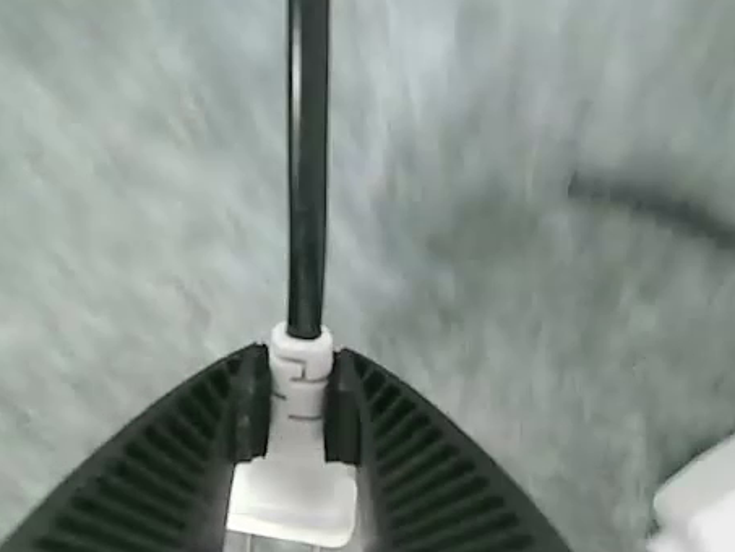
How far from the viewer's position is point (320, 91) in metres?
0.108

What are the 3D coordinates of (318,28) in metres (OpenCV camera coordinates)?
(-0.007, -0.036, 0.104)

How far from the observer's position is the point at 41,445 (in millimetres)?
185

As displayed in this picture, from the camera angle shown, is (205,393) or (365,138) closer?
(205,393)

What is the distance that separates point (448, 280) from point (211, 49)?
0.263 ft

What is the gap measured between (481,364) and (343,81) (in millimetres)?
80

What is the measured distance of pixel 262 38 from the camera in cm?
16.7

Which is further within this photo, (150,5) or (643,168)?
(643,168)

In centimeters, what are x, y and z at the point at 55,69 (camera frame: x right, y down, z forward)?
(-7.1, -4.7, 16.5)

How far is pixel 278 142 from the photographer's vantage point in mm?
174

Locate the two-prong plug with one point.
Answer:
[289, 473]

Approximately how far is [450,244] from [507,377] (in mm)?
39

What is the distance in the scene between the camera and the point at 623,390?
19.8 cm

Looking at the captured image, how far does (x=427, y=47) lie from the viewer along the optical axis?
0.564 feet

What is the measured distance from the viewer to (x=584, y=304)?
192 mm

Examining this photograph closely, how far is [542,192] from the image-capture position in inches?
7.23

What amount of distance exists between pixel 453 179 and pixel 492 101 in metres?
0.021

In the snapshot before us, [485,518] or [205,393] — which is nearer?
[485,518]
